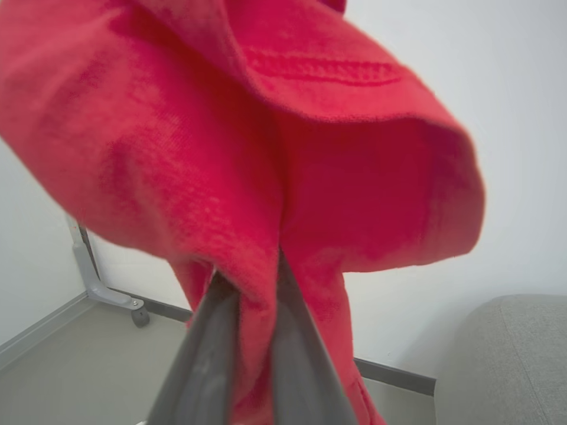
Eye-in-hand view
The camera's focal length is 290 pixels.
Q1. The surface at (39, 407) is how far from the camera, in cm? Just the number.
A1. 57.2

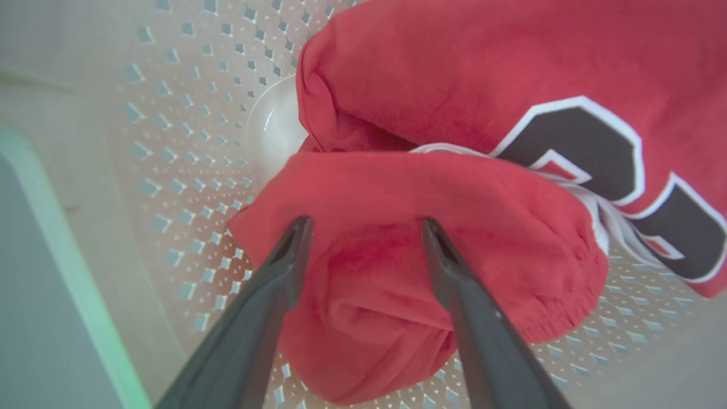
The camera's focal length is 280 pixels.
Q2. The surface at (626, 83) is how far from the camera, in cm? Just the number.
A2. 8.4

